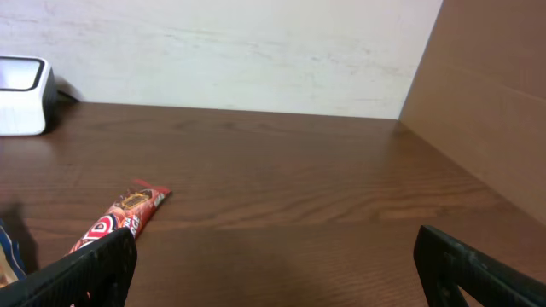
From the wrist camera view, how far is the red chocolate bar near [133, 208] from the fingertips? 9.5 in
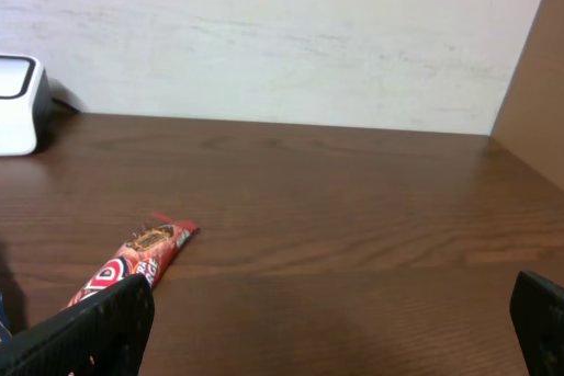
From the wrist camera view, how far is the red chocolate bar near [145, 255] from the fingertips? 9.4 in
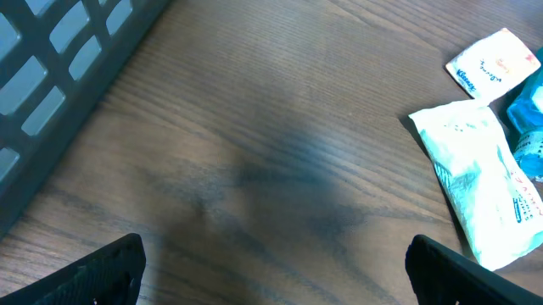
From the wrist camera view, how far is the blue bottle near [524, 110] from the fingertips? 11.1 in
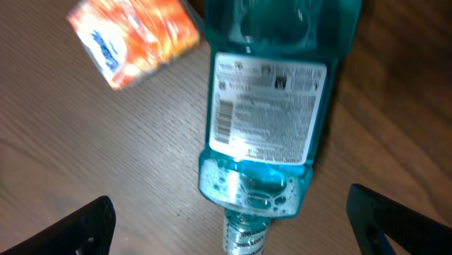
From the wrist camera view, how far is the teal bottle near [280, 41] from the fingertips? 3.3 in
